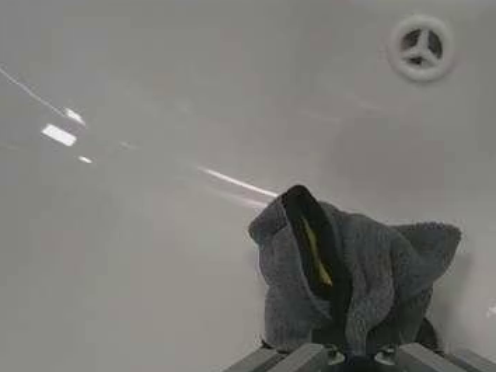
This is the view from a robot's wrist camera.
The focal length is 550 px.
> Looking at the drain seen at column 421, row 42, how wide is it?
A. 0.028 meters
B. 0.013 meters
A.
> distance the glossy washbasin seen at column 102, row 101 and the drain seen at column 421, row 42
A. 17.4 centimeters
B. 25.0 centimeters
A.
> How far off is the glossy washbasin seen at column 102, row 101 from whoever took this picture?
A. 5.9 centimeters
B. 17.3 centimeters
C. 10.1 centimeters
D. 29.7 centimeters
D.
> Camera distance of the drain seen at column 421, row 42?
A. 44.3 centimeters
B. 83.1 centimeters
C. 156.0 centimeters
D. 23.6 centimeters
D.
